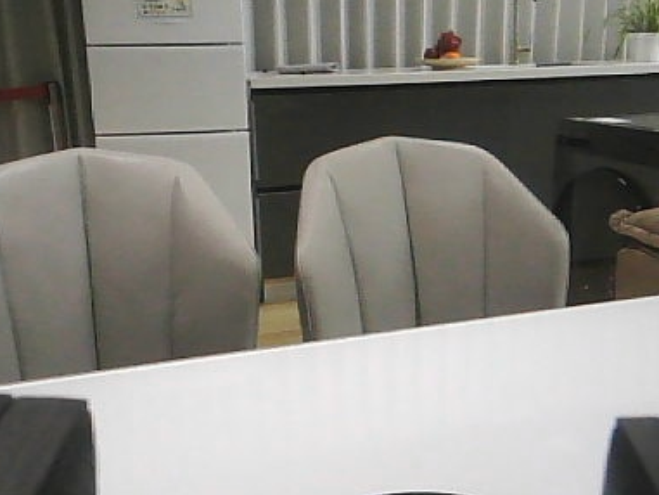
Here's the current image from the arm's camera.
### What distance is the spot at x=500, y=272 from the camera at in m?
1.44m

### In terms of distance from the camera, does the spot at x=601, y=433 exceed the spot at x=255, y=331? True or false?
false

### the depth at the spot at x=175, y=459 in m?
0.69m

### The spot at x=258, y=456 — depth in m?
0.69m

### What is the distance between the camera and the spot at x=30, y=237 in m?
1.29m

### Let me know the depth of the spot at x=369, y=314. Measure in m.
1.41m

